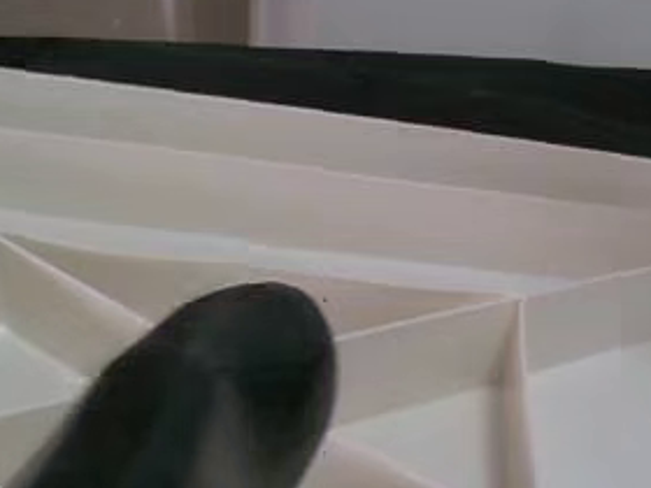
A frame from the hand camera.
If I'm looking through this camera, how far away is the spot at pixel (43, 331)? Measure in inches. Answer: 11.8 in
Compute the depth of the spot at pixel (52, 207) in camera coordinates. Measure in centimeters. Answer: 37.6 cm
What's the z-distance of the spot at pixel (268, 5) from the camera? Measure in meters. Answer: 0.765 m
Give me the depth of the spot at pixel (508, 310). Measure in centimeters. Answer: 28.8 cm
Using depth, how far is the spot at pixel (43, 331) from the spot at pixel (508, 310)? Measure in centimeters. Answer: 14.0 cm
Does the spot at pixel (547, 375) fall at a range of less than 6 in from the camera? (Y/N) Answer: N
